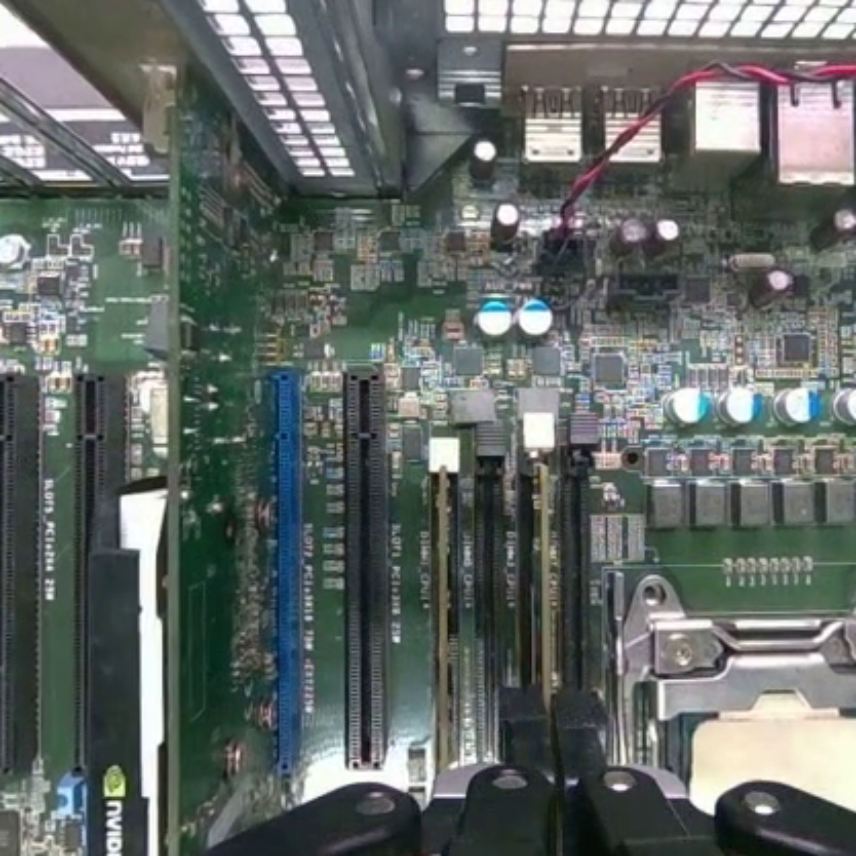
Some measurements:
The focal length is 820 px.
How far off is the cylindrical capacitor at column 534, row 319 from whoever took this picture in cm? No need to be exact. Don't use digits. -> nineteen centimetres
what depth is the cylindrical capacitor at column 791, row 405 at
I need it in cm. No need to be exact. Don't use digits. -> nineteen centimetres
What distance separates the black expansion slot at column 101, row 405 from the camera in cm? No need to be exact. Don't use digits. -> eighteen centimetres
